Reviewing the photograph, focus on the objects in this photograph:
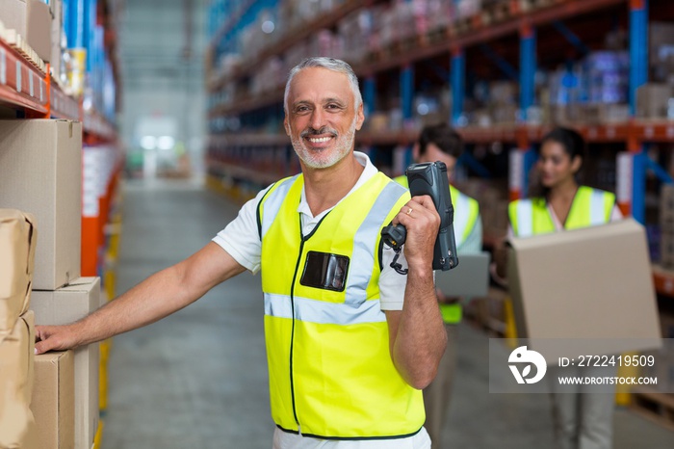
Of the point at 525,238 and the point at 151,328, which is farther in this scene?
the point at 151,328

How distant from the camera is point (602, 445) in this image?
3486 millimetres

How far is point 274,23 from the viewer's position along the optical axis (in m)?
17.1

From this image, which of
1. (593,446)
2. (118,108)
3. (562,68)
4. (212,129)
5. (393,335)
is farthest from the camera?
(212,129)

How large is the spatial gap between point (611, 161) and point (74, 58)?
4.08 m

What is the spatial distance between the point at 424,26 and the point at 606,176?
2.89 metres

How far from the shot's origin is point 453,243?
6.61 ft

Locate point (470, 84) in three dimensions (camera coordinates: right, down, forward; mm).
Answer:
(1608, -1689, 10500)

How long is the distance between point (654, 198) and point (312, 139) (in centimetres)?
429

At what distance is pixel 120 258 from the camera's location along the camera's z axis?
11.6 meters

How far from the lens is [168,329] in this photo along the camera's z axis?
24.8 feet

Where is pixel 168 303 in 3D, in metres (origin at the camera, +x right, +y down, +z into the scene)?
(-0.46, 0.21, 2.38)

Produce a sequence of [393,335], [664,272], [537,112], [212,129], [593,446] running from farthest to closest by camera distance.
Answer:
[212,129]
[537,112]
[664,272]
[593,446]
[393,335]

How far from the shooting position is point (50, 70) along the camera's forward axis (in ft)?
8.15

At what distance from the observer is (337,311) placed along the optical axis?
2.15 meters

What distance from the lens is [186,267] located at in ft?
7.91

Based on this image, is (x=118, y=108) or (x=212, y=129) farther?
(x=212, y=129)

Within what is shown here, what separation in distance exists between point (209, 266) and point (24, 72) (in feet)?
2.65

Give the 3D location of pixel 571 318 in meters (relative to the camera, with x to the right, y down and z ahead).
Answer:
(0.93, 0.37, 3.46)

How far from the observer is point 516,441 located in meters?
4.72

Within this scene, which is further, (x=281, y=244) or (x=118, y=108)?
(x=118, y=108)

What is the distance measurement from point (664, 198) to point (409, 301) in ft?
11.5

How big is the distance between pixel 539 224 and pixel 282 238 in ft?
6.24
